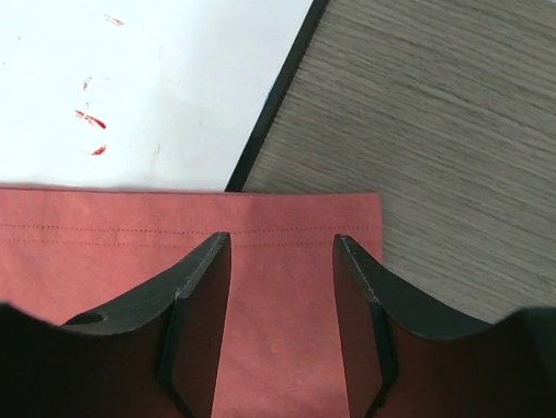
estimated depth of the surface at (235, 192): 19 centimeters
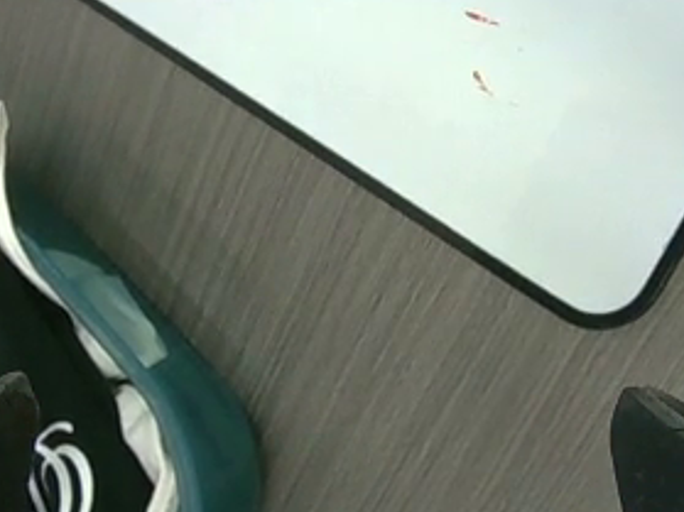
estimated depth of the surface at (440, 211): 38 centimeters
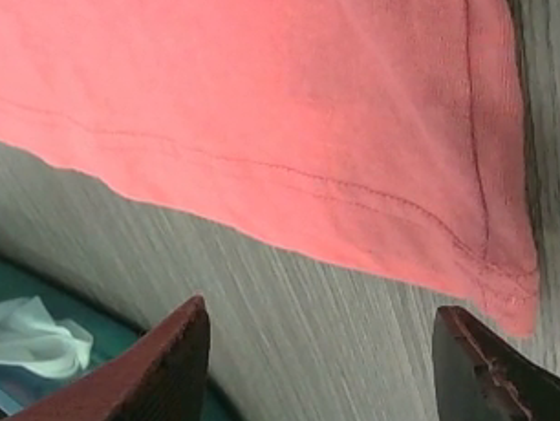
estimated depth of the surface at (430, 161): 16 centimeters
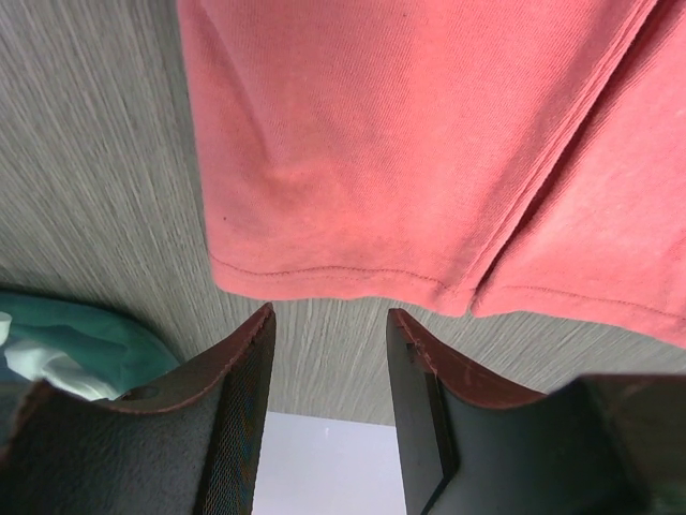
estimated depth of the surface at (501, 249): 17 centimeters
